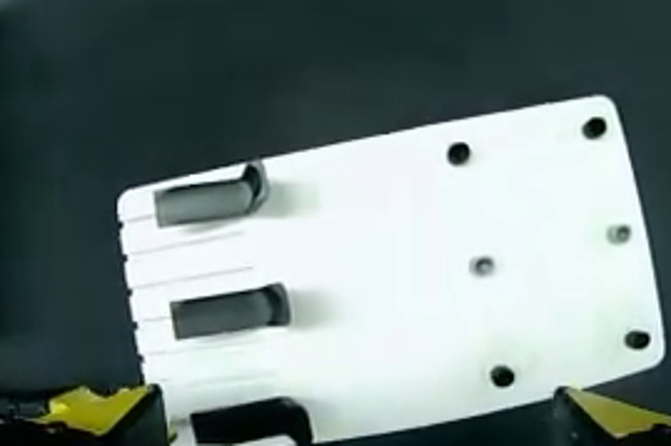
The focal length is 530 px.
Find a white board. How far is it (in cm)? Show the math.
Position in the image: (435, 275)
Edge pixels: (366, 141), (416, 426)
Size in pixels = sqrt((416 - 366)^2 + (426 - 141)^2) = 289 px
Real size ≈ 15.8 cm
Distance from the camera = focal length * real size / size in pixels = 530 * 15.8 / 289 = 29.0 cm
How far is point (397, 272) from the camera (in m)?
0.277
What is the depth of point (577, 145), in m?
0.277
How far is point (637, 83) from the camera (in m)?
0.286
